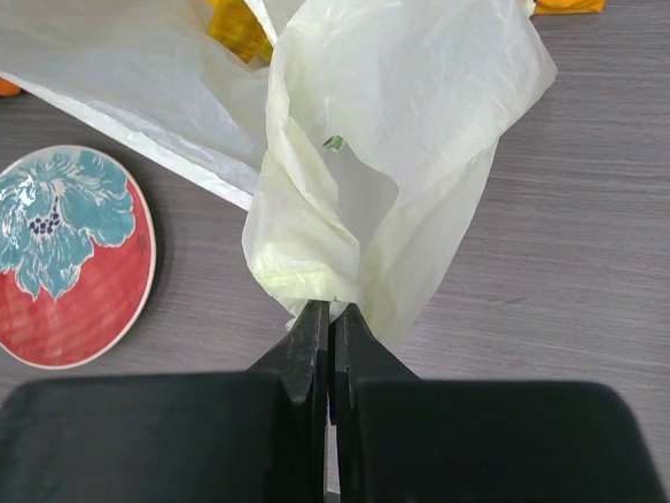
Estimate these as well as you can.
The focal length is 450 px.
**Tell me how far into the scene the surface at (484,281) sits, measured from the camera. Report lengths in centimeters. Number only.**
36.9

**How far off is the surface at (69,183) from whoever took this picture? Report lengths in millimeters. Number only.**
453

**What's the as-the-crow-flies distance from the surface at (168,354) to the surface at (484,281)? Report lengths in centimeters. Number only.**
30.0

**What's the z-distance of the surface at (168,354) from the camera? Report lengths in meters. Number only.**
0.432

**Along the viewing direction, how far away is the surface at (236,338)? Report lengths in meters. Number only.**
0.417

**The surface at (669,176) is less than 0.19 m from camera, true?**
No

